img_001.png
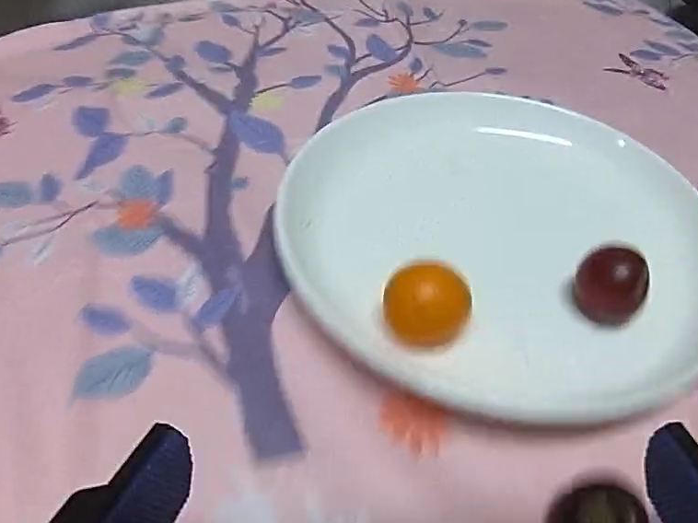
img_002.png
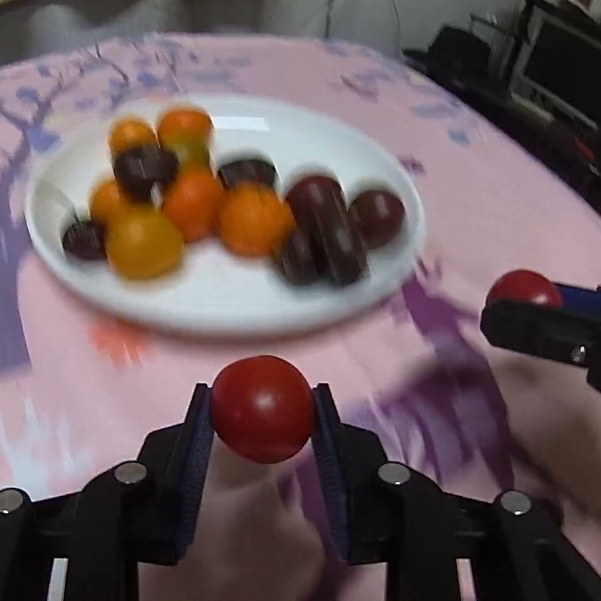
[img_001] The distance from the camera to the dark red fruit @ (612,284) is 26.4 cm.
